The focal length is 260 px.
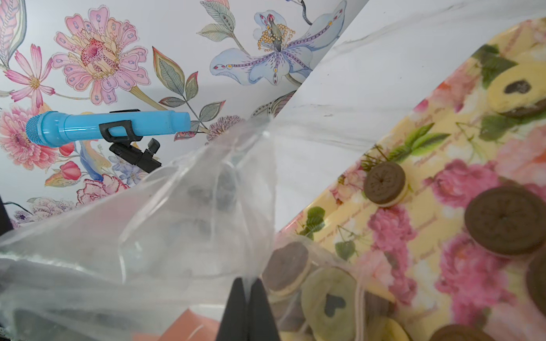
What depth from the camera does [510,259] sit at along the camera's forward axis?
132 millimetres

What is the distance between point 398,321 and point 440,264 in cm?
3.6

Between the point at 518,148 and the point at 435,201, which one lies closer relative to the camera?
the point at 518,148

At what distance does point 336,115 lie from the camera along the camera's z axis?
11.59 inches

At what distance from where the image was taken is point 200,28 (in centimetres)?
40.2

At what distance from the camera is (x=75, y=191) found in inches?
20.37

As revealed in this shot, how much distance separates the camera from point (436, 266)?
6.01 inches

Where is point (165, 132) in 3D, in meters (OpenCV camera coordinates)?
(-0.146, -0.049, 0.339)

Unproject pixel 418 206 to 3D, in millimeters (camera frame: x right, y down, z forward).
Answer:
(89, 19, 174)

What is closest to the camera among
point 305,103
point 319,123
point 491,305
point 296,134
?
point 491,305

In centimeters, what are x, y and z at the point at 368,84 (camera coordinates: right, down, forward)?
(9.6, -8.3, 27.4)

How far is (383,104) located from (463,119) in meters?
0.075

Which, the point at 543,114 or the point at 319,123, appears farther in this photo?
the point at 319,123

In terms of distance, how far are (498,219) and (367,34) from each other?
257mm

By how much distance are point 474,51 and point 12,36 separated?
1.930 feet

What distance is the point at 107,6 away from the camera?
363 millimetres

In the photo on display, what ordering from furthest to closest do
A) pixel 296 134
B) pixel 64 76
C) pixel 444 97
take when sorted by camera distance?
pixel 64 76, pixel 296 134, pixel 444 97

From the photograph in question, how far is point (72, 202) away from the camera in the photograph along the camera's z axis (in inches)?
20.82

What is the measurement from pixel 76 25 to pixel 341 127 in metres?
0.424

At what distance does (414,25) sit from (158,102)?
1.293 feet

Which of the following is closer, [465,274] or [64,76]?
[465,274]

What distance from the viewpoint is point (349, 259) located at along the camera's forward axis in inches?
7.70

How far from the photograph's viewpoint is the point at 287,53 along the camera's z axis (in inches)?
17.48
